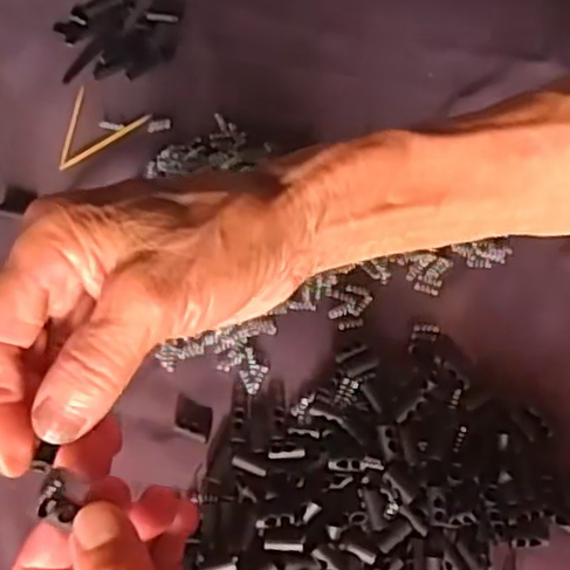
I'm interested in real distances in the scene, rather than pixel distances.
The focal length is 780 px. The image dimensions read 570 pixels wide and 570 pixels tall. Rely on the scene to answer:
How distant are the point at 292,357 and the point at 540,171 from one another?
0.540 feet

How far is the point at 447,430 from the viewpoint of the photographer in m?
0.379

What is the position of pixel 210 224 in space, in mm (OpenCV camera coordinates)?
(-22, -18, 231)

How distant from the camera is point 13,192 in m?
0.448

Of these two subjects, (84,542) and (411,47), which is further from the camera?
(411,47)

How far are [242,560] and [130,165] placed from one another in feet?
0.766

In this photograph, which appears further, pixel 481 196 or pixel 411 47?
pixel 411 47

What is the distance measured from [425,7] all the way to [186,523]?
38.5cm

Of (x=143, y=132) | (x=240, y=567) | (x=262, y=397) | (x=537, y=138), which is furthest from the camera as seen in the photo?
(x=143, y=132)

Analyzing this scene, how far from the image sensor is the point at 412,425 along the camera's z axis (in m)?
0.379

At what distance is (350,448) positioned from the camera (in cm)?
37.8

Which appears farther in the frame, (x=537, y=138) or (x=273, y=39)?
(x=273, y=39)

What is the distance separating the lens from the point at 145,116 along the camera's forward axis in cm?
47.3

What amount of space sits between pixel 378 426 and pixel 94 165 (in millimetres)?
224

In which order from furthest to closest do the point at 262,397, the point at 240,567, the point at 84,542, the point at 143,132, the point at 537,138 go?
the point at 143,132 > the point at 262,397 > the point at 240,567 > the point at 537,138 > the point at 84,542

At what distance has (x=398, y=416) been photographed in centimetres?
38.1

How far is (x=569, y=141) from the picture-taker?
0.297 m

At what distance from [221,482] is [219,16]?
29.6 centimetres

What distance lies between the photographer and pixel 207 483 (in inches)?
14.70

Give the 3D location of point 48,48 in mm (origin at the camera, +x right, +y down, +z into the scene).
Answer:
(-146, -146, 494)

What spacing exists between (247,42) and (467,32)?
5.42 inches

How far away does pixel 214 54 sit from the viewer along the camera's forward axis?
48.8 cm

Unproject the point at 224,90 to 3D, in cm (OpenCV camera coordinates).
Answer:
(-3.6, -11.6, 47.7)
